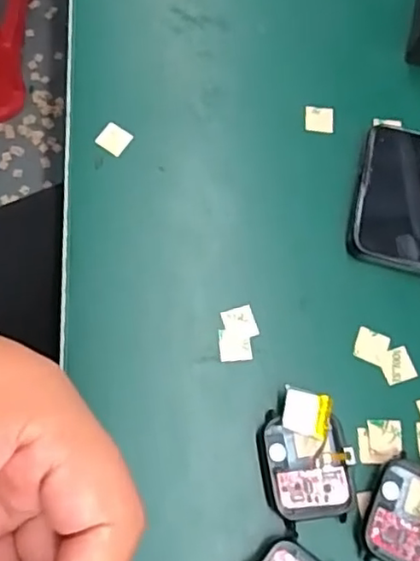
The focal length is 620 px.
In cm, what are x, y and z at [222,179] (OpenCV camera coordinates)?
(0.7, -5.5, 33.0)

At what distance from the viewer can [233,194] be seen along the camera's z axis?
328 millimetres

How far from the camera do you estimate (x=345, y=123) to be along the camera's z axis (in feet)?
1.143

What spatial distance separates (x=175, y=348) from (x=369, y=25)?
0.765ft

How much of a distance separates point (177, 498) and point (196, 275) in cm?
10.4

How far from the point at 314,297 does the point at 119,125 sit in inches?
5.48

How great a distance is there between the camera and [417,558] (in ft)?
0.918

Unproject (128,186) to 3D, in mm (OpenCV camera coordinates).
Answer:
(-43, -50, 322)

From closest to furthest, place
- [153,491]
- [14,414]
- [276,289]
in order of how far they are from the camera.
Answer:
[14,414]
[153,491]
[276,289]

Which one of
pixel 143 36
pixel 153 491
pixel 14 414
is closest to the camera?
pixel 14 414

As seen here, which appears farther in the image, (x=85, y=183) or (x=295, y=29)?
(x=295, y=29)

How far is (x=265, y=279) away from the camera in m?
0.317

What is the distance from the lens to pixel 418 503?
0.293 meters

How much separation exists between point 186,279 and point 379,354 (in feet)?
0.332

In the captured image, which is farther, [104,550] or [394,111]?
[394,111]

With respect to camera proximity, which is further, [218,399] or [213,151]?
[213,151]

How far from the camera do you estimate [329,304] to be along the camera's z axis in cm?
31.7

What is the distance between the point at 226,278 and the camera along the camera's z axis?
31.4 cm

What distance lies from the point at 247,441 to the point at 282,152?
0.503ft

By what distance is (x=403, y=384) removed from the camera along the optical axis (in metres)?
0.310

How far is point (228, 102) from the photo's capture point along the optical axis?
345 millimetres

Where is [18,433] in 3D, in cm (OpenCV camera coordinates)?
(-5.1, 4.0, 16.4)

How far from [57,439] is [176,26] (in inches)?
10.66
